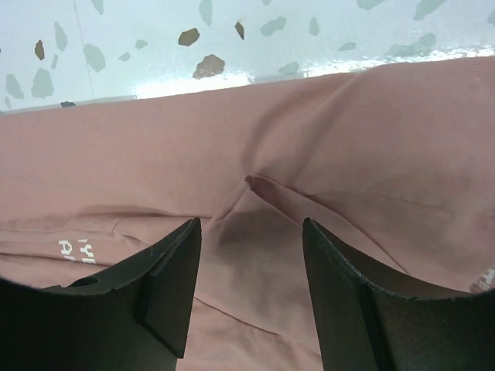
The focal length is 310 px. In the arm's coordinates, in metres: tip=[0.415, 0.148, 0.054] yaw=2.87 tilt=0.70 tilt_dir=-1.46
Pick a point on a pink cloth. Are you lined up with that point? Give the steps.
Pink cloth: pixel (380, 154)
Spot straight below the gripper: (257, 220)
Offset right in the image ≈ 0.058 m
Offset up in the image ≈ 0.036 m
Image right, in the arm's axes = (cos(yaw), sin(yaw)) = (cos(2.87), sin(2.87)) = (-0.963, 0.268)
Image up, in the arm's axes = (-sin(yaw), cos(yaw)) = (-0.268, -0.963)
Move = offset right × image right + offset up × image up = 0.058 × (-0.963, 0.268) + 0.036 × (-0.268, -0.963) = (-0.066, -0.019) m
New position = tip + move = (0.415, 0.148) + (-0.066, -0.019) = (0.349, 0.129) m
Length of the move = √((-0.066)² + (-0.019)²) = 0.069 m
Lined up (within 0.02 m)? 0.069 ≥ 0.02, so no
